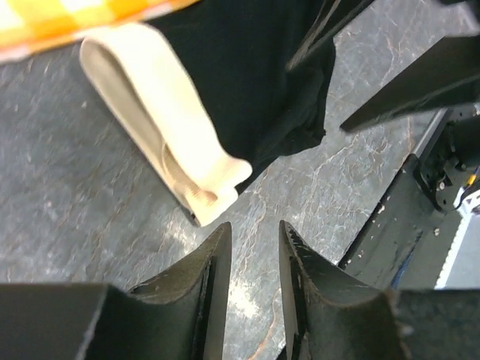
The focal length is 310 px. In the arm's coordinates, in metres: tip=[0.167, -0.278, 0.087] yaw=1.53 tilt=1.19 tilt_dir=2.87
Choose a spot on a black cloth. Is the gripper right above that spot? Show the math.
Black cloth: pixel (235, 47)
Spot straight below the gripper: (201, 243)
Error right in the image ≈ 0.013 m
Error up in the image ≈ 0.149 m
Image right, in the arm's axes = (cos(yaw), sin(yaw)) = (cos(1.53), sin(1.53)) = (0.041, 0.999)
Image up, in the arm's axes = (-sin(yaw), cos(yaw)) = (-0.999, 0.041)
Move = error right × image right + error up × image up = 0.013 × (0.041, 0.999) + 0.149 × (-0.999, 0.041) = (-0.148, 0.019) m
New position = tip + move = (0.167, -0.278) + (-0.148, 0.019) = (0.019, -0.259) m
Distance to move = √((-0.148)² + 0.019²) = 0.149 m
Lined up (within 0.02 m)? 0.149 ≥ 0.02, so no
